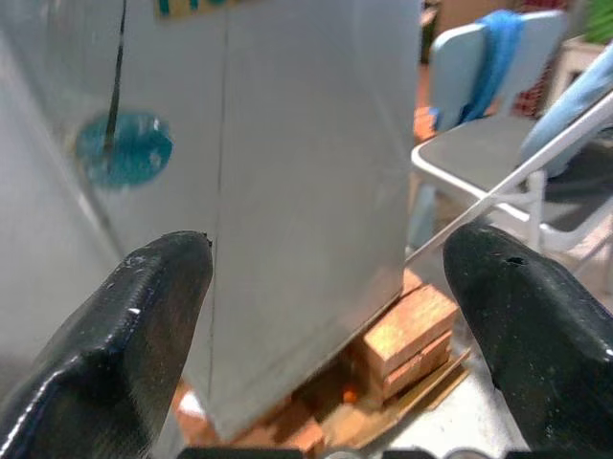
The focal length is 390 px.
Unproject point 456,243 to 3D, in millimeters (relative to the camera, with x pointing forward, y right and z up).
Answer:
(101, 39, -3)

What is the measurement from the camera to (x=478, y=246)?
9.0cm

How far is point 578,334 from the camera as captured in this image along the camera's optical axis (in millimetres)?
61

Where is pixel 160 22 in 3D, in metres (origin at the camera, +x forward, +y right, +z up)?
(0.275, -0.105, 0.149)

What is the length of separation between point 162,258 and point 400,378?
31.59 inches

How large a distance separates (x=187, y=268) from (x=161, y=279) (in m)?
0.014

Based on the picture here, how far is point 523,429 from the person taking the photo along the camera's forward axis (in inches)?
2.93

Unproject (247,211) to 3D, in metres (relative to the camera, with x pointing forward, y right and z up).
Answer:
(0.416, -0.064, 0.020)

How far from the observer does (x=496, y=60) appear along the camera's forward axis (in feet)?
2.915

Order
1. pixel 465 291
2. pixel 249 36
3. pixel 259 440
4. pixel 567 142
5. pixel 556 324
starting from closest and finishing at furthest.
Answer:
pixel 556 324
pixel 465 291
pixel 249 36
pixel 567 142
pixel 259 440

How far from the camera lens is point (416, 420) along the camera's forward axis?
0.822 m

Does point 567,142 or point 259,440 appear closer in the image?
point 567,142

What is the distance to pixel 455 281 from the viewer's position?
3.91 inches

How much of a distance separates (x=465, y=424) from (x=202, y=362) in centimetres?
61.3

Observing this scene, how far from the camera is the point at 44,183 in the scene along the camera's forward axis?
29.8cm

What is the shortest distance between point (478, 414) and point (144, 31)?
2.959 feet

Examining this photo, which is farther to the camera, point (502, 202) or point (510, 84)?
point (510, 84)

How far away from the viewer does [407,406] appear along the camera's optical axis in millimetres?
799

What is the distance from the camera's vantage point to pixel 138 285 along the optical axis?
6.9 centimetres

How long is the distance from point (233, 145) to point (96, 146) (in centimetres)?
11.7

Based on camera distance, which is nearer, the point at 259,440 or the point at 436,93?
the point at 259,440

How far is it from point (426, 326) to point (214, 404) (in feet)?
1.426

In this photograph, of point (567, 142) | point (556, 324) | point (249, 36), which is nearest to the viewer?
point (556, 324)
